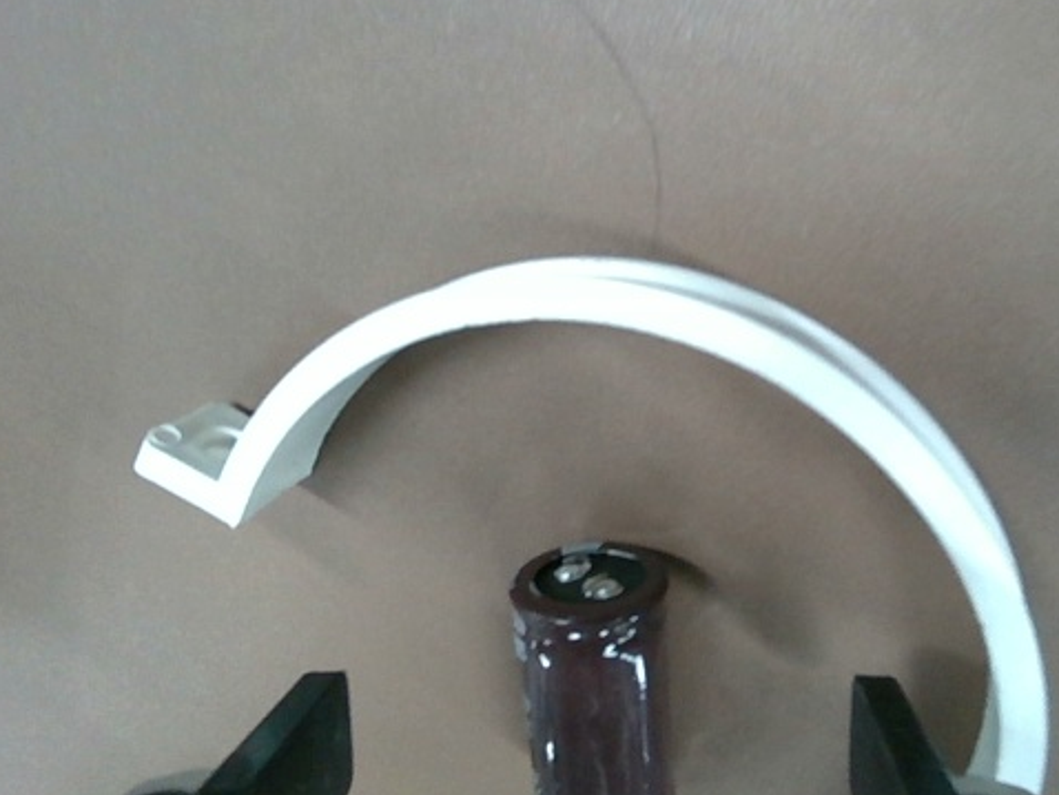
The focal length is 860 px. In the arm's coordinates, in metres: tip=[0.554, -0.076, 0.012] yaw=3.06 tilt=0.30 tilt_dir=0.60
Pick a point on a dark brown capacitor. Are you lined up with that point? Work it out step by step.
Dark brown capacitor: at (597, 723)
Spot straight below the gripper: (600, 723)
Gap right in the image ~ 0.001 m
Gap up in the image ~ 0.004 m
Image right, in the arm's axes = (cos(yaw), sin(yaw)) = (cos(3.06), sin(3.06)) = (-0.997, 0.082)
Image up, in the arm's axes = (-sin(yaw), cos(yaw)) = (-0.082, -0.997)
Move = gap right * image right + gap up * image up = 0.001 * (-0.997, 0.082) + 0.004 * (-0.082, -0.997) = (-0.001, -0.004) m
Goal = tip + move = (0.554, -0.076) + (-0.001, -0.004) = (0.553, -0.080) m
Length of the move = sqrt((-0.001)**2 + (-0.004)**2) = 0.004 m
Lined up (within 0.02 m)? 0.004 < 0.02, so yes
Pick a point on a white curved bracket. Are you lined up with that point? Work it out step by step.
White curved bracket: at (674, 311)
Spot straight below the gripper: (600, 723)
Gap right in the image ~ 0.016 m
Gap up in the image ~ 0.082 m
Image right, in the arm's axes = (cos(yaw), sin(yaw)) = (cos(3.06), sin(3.06)) = (-0.997, 0.082)
Image up, in the arm's axes = (-sin(yaw), cos(yaw)) = (-0.082, -0.997)
Move = gap right * image right + gap up * image up = 0.016 * (-0.997, 0.082) + 0.082 * (-0.082, -0.997) = (-0.023, -0.080) m
Goal = tip + move = (0.554, -0.076) + (-0.023, -0.080) = (0.531, -0.156) m
Length of the move = sqrt((-0.023)**2 + (-0.080)**2) = 0.083 m
Lined up (within 0.02 m)? 0.083 >= 0.02, so no
